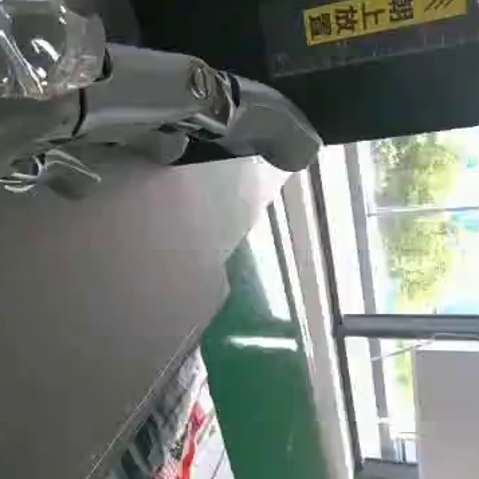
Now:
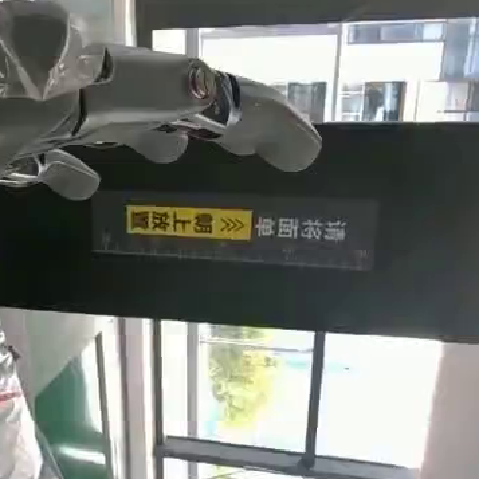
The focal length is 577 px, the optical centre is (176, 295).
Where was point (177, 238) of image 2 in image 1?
[370, 35]
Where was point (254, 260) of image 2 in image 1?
[472, 39]
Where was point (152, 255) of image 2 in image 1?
[339, 65]
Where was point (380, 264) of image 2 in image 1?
out of view
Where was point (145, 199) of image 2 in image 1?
out of view
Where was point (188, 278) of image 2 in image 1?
[387, 83]
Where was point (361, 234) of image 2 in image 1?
out of view
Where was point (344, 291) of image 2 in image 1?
out of view
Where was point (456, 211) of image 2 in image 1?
out of view
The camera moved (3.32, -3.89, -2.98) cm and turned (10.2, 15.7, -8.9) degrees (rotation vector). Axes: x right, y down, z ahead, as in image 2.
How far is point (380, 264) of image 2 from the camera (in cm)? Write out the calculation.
Match in image 1: out of view, so can't triangulate
Depth by eye ≈ 39.3 cm
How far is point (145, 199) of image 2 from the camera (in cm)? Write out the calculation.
Match in image 1: out of view, so can't triangulate
Depth by eye ≈ 42.3 cm
